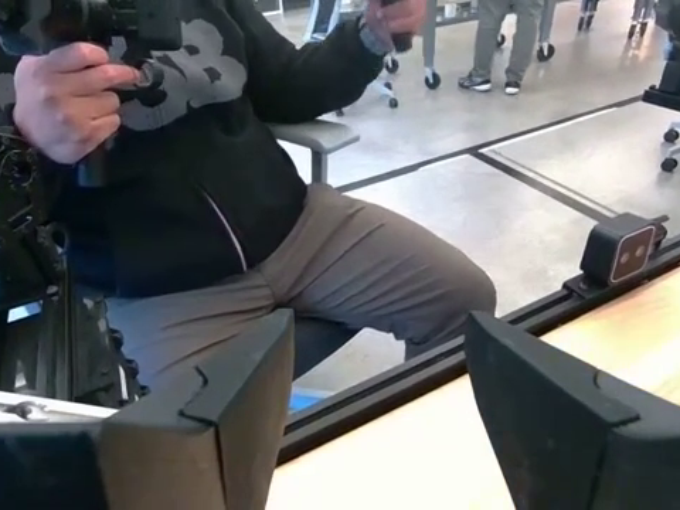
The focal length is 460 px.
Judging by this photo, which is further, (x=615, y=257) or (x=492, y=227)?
(x=492, y=227)

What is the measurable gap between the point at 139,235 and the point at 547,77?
357.7cm

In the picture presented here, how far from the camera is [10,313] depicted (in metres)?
0.375

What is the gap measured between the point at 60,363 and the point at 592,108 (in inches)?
126.17

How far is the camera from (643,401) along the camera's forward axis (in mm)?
65

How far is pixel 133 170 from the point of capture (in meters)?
0.474

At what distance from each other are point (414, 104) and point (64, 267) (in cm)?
297.9

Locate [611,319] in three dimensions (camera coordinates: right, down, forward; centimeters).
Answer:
(21.1, 5.0, 35.6)

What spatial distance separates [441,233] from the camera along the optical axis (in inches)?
73.21

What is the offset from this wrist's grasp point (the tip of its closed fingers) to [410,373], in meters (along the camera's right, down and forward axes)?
(0.039, 0.066, 0.216)

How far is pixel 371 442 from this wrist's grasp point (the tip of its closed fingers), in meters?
0.204

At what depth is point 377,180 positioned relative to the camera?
2.272 m

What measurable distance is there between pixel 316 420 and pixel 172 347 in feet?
0.843

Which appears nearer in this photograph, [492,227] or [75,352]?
[75,352]

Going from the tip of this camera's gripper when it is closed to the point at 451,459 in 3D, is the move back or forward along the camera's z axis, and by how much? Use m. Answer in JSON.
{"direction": "forward", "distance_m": 0.164}

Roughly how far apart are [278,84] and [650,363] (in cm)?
52.1

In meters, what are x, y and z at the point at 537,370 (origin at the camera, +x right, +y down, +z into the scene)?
(0.032, 0.019, 0.075)

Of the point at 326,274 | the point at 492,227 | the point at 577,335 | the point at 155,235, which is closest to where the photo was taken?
the point at 577,335

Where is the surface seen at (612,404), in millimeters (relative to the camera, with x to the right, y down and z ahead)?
(38, 21, 64)

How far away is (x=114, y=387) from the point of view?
345 millimetres

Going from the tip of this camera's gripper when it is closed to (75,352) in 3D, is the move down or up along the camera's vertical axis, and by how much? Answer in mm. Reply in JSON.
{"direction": "down", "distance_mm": 56}

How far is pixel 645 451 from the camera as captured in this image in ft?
0.175

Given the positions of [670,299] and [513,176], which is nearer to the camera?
[670,299]

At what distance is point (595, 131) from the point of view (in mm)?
2564

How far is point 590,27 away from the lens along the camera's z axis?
4389mm

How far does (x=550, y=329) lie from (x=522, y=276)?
4.374 ft

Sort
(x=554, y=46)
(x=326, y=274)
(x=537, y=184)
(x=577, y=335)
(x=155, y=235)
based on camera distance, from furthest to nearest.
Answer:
1. (x=554, y=46)
2. (x=537, y=184)
3. (x=326, y=274)
4. (x=155, y=235)
5. (x=577, y=335)
